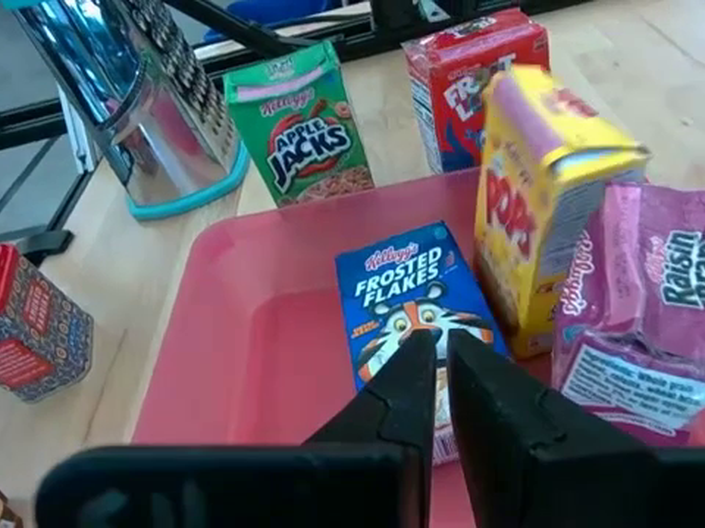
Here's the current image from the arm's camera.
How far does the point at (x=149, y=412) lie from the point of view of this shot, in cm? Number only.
22
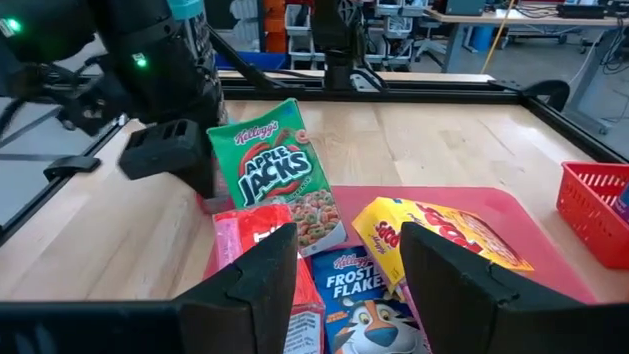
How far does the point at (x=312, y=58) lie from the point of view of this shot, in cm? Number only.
208
